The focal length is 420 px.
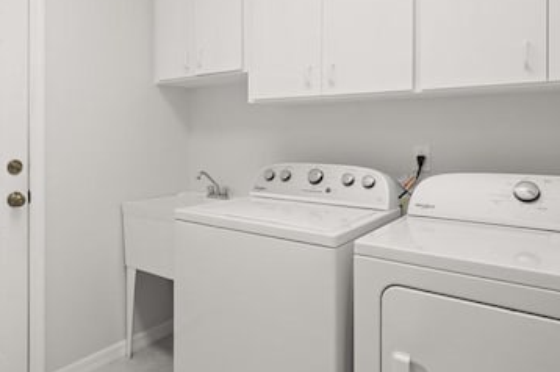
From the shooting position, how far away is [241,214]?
1.59 m

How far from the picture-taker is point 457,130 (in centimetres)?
191

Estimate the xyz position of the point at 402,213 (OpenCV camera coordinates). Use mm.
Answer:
(512, 102, 1944)

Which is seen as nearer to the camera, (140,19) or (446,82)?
(446,82)

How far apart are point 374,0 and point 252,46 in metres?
0.59

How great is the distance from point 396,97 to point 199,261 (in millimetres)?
1082

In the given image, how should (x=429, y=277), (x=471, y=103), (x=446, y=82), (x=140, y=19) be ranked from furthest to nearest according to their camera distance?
1. (x=140, y=19)
2. (x=471, y=103)
3. (x=446, y=82)
4. (x=429, y=277)

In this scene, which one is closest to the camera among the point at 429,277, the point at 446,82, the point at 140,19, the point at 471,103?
the point at 429,277

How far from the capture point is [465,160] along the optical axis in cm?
191

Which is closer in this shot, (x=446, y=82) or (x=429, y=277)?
(x=429, y=277)

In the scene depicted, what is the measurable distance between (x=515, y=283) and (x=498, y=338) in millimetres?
143

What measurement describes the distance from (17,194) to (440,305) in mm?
1690

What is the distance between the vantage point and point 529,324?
1.13 m

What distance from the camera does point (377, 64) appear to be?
1.67 m

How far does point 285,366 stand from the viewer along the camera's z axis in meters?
1.46

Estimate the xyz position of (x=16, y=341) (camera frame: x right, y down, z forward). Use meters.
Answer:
(-1.19, 0.70, 1.86)

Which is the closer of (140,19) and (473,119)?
(473,119)

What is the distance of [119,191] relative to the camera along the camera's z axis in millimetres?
2273

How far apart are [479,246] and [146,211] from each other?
1.52 m

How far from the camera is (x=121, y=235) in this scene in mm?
2309

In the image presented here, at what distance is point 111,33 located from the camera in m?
2.12

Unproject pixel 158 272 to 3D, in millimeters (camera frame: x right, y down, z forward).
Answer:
(-635, 436, 2178)

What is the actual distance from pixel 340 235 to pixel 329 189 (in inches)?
25.3
